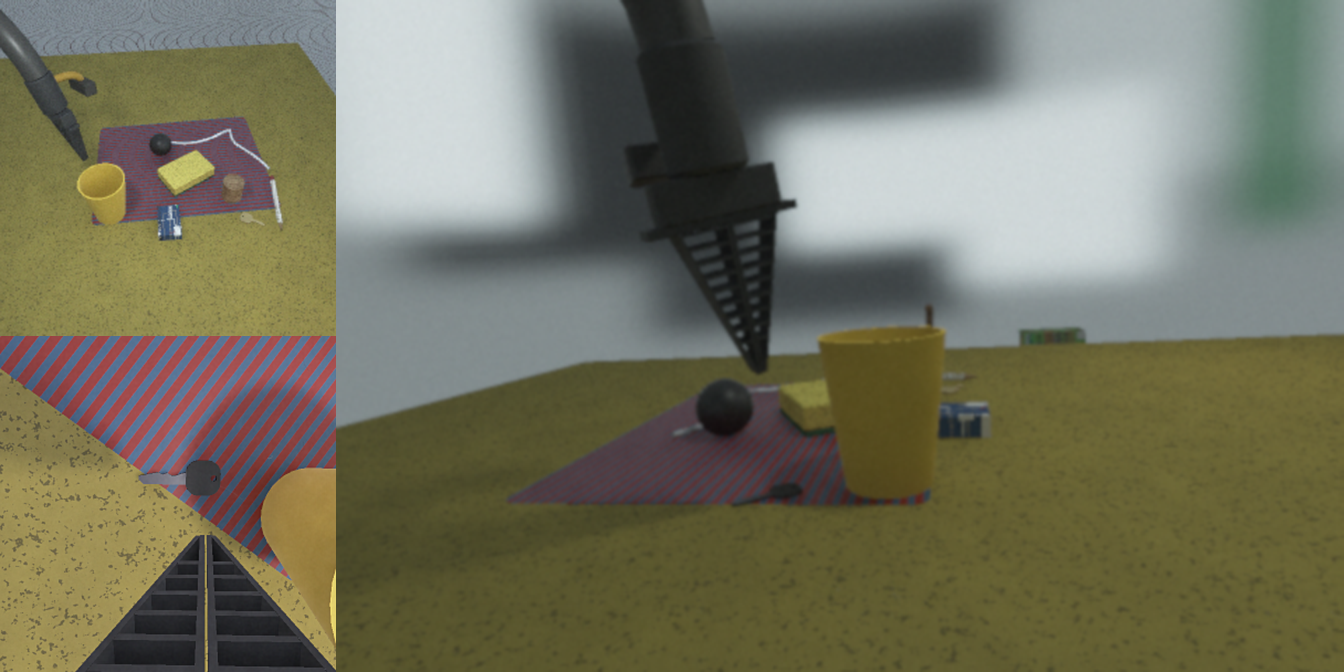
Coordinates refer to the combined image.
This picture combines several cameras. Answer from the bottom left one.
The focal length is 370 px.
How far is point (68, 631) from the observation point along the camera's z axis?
243 mm

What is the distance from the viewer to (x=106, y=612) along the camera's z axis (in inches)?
9.54

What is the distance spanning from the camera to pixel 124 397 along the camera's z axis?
21.2 cm

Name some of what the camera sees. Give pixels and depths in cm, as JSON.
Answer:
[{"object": "key", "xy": [190, 477], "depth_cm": 22.4}]

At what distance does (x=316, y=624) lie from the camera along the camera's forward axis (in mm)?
260

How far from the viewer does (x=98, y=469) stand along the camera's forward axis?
22.1 cm

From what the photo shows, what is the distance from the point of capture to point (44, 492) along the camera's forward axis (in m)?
0.221
